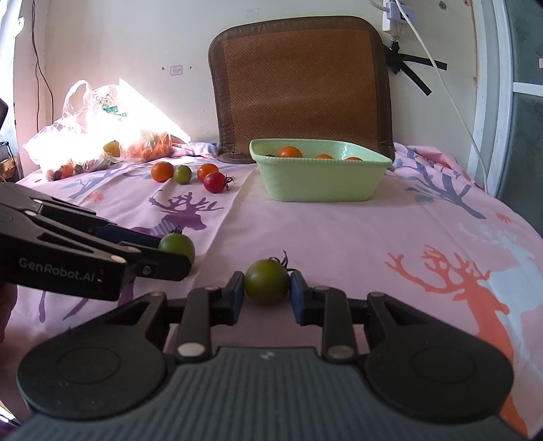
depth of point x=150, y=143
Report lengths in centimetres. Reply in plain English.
From where the picture was taken, point x=150, y=143 is about 51.9cm away.

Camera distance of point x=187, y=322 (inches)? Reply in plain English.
The distance from the camera to point x=187, y=322 is 2.8in.

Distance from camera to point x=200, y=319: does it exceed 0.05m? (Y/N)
Y

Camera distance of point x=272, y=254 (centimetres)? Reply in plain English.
Point x=272, y=254 lies at roughly 19.6cm from the camera.

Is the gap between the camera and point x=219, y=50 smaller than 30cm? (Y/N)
N

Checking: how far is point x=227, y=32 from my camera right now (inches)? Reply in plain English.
Relative to the camera, point x=227, y=32 sits at a depth of 17.5in.

